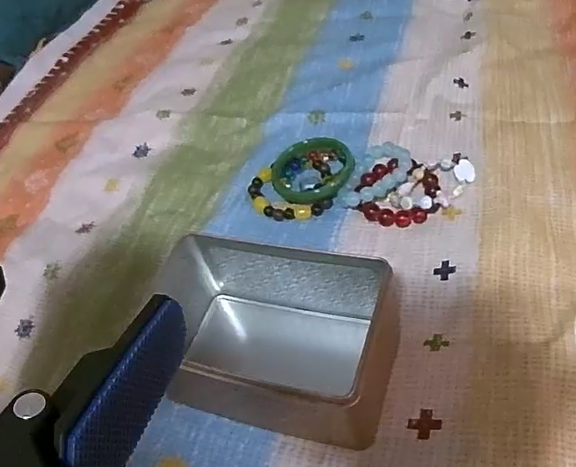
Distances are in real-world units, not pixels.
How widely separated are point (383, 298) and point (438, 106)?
264 mm

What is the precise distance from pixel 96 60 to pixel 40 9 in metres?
0.220

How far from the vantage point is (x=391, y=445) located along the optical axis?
10.24 inches

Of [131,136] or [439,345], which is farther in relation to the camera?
[131,136]

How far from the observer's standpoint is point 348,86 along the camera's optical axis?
509mm

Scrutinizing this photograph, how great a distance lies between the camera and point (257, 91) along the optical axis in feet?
1.805

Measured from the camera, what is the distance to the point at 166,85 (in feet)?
2.000

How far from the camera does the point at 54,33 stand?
80.5 centimetres

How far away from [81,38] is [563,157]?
0.827 metres

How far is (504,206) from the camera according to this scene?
355mm

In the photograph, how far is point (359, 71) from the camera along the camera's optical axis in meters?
0.534

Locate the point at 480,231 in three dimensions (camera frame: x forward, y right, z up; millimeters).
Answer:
(346, 141, 0)

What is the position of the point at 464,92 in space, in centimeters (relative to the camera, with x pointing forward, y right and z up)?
(45.6, 17.5, 14.1)

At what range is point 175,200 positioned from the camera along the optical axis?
1.482ft

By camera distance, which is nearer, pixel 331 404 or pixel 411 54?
pixel 331 404

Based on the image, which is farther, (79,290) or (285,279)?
(79,290)

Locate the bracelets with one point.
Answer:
(362, 181)

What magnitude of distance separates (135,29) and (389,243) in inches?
25.71
